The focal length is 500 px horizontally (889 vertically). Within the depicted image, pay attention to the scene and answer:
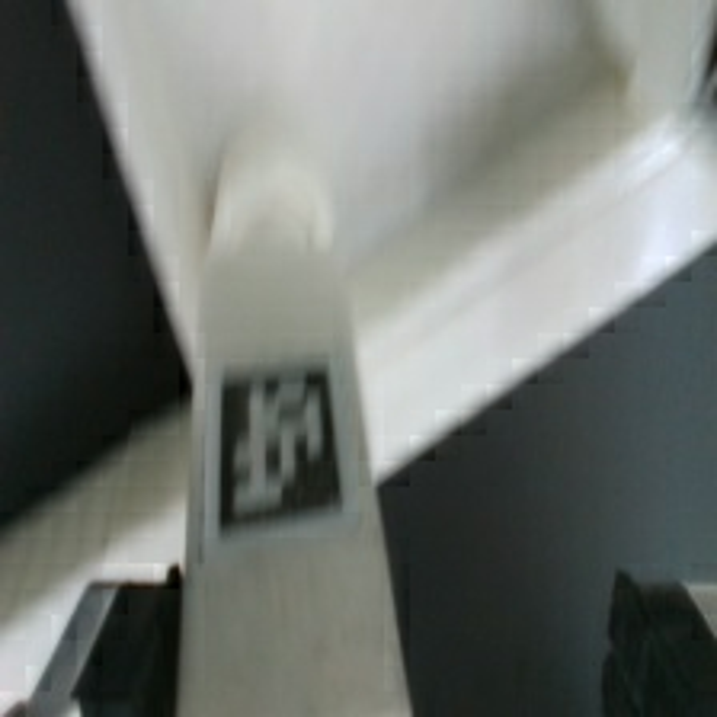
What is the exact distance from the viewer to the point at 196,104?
142mm

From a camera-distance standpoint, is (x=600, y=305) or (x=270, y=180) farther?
(x=600, y=305)

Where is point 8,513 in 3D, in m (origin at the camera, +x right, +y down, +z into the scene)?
(-0.120, 0.030, 0.170)

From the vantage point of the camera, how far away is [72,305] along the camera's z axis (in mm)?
155

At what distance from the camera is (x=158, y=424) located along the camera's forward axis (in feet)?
0.558

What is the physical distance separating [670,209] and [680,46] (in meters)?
0.026

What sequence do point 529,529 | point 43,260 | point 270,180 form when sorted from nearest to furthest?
point 270,180 → point 43,260 → point 529,529

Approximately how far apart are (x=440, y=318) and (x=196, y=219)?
7.2 centimetres

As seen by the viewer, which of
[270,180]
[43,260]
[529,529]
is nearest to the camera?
[270,180]

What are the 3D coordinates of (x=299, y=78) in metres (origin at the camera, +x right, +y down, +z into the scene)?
(-0.018, -0.044, 0.145)

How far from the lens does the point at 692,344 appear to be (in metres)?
0.202

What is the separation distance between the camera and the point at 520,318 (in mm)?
150

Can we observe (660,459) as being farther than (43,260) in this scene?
Yes

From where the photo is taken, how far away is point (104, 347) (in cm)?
16.0

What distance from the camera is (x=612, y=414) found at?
0.205 m

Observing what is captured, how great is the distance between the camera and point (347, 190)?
15.7 cm

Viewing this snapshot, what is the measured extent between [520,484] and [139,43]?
0.531 ft

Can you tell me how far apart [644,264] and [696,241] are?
0.015 m

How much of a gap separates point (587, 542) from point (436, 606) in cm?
6.9

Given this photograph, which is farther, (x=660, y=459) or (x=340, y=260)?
(x=660, y=459)

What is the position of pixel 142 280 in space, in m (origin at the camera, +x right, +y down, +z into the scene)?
(-0.068, -0.013, 0.156)

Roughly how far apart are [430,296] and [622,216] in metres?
0.057

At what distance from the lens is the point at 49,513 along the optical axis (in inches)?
6.67
